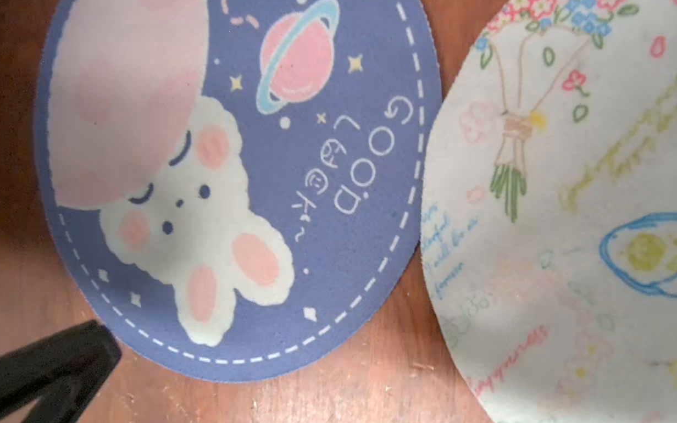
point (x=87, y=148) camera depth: 17.2 cm
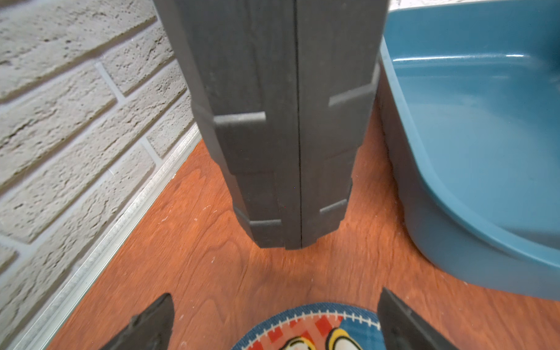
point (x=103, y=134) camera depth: 22.6 cm
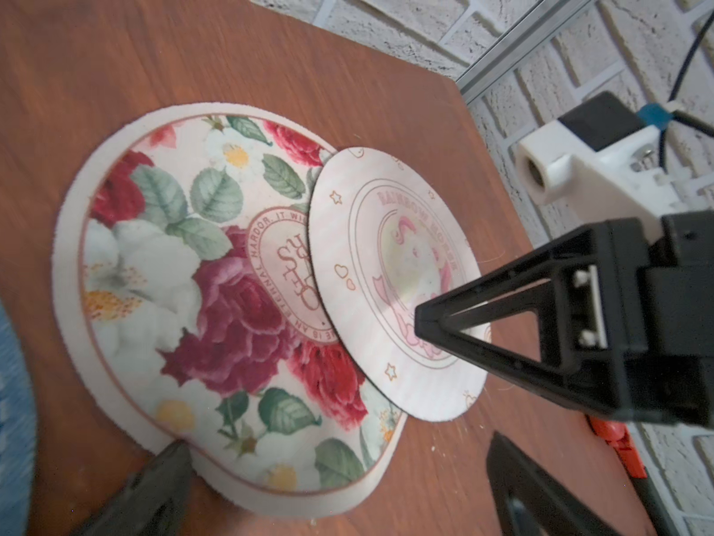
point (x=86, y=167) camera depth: 10.3 cm
